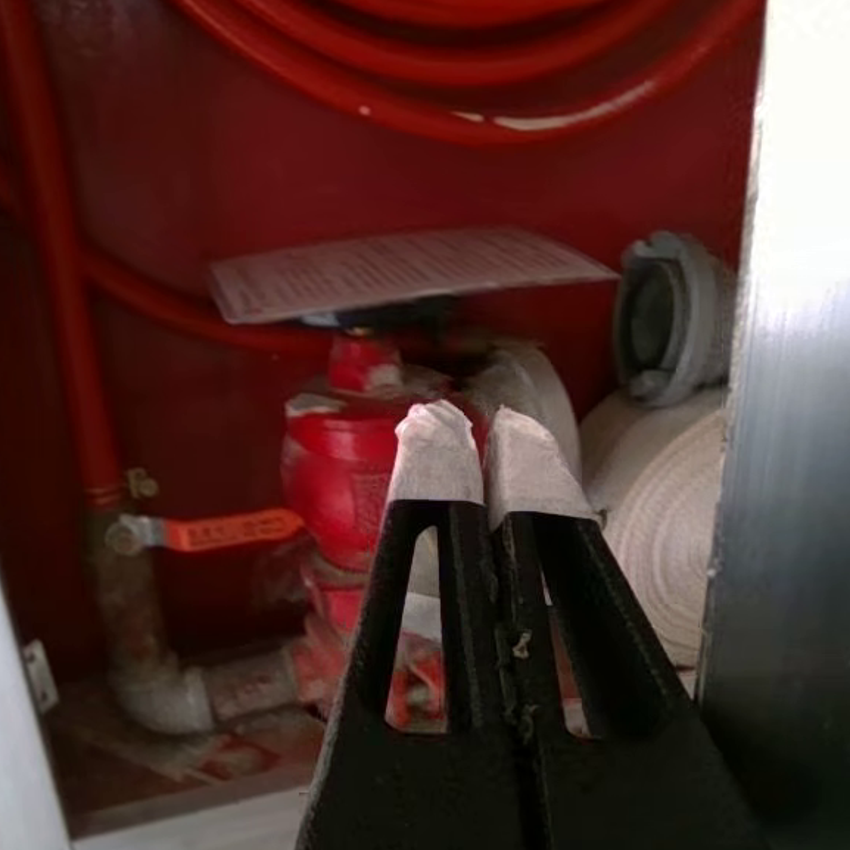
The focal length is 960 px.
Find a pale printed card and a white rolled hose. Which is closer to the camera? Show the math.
Pale printed card: at (407, 271), depth ≈ 50.6 cm
White rolled hose: at (665, 511), depth ≈ 59.1 cm
Comparison: 50.6 < 59.1
Closer to the camera: pale printed card
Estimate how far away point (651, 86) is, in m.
0.53
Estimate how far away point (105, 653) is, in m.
0.56
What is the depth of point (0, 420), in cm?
56.3
